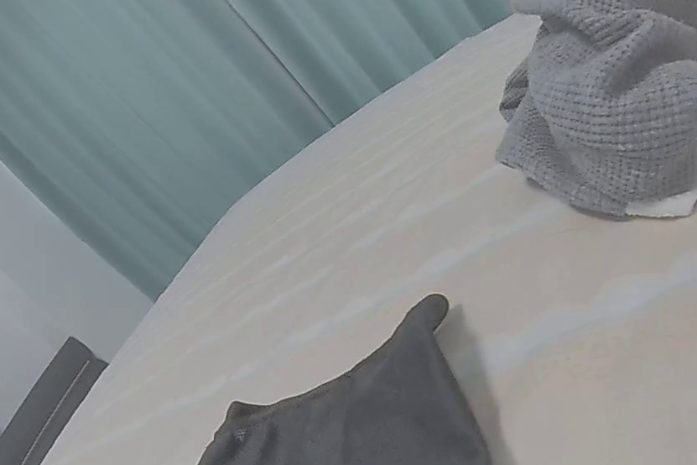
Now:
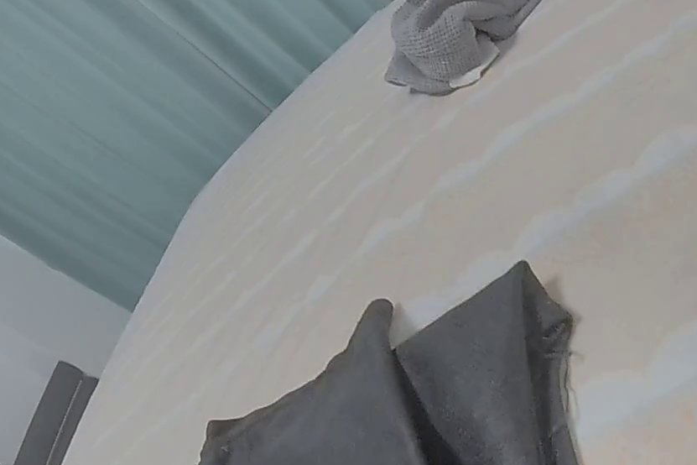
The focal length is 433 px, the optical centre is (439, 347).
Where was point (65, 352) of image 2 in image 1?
[78, 329]
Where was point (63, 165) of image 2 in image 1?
[110, 141]
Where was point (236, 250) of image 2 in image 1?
[234, 341]
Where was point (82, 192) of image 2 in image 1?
[125, 172]
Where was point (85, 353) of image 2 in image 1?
[98, 337]
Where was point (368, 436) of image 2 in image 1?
moved
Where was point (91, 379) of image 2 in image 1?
[99, 362]
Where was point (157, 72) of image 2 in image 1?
[221, 64]
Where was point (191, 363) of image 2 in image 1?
out of view
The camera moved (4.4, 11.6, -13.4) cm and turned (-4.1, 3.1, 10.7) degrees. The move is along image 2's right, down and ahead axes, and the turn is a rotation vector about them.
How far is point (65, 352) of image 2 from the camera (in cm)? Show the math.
In image 1: (78, 329)
Lens distortion: too large to triangulate
Estimated depth ≈ 190.2 cm
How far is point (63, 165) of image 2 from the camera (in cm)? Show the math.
In image 1: (110, 141)
Lens distortion: too large to triangulate
Estimated depth ≈ 154.3 cm
